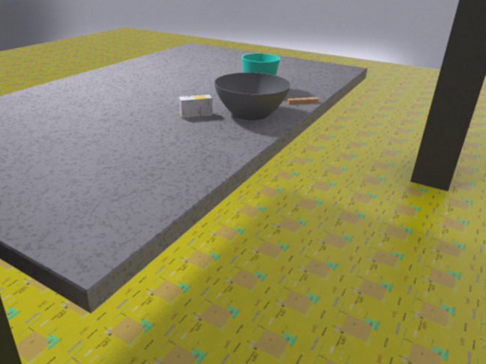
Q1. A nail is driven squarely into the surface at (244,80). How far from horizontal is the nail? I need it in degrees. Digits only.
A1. 22

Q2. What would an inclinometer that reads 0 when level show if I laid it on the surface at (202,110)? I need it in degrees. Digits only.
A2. 90

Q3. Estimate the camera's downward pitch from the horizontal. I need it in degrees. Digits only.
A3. 30

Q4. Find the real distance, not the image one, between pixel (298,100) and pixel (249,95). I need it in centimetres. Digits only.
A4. 17.9

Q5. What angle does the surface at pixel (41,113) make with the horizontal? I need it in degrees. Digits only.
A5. 0

